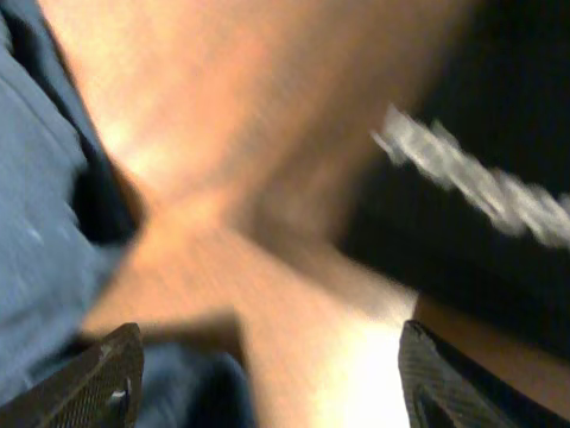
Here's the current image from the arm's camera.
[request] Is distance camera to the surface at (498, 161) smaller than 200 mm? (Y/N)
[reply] Y
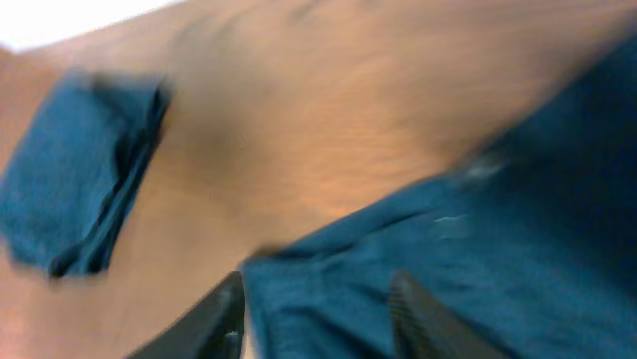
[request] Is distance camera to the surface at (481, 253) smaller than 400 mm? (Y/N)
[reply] Y
